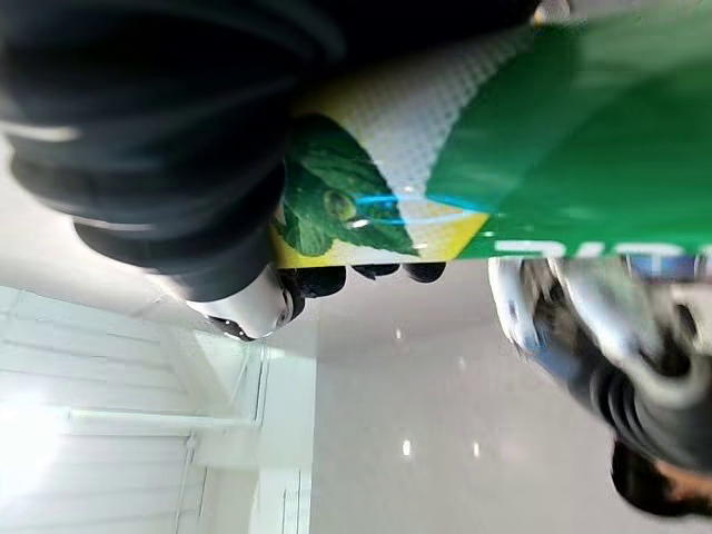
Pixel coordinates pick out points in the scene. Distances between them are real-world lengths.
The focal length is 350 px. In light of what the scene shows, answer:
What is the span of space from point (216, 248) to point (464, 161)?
2.04 inches

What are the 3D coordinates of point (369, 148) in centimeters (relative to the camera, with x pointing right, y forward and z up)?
(0.7, 7.6, 2.9)

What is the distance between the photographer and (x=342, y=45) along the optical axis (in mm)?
67

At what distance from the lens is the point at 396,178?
74 mm

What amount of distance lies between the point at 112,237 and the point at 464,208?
0.072 metres

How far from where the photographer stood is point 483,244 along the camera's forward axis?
0.078 m

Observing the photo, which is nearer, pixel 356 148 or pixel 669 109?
pixel 669 109

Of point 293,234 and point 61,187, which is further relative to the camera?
point 293,234

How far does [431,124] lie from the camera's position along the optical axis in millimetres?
70

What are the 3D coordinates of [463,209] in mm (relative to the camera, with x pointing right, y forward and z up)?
(25, 71, 15)

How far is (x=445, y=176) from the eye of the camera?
0.069 metres

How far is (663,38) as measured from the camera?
2.18 inches

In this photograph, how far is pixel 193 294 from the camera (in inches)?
3.30

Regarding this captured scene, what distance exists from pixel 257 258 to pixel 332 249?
19mm

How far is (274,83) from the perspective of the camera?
63 millimetres

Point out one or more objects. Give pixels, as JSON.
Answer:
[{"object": "tube", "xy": [577, 146]}]

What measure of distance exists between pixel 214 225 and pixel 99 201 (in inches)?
0.79
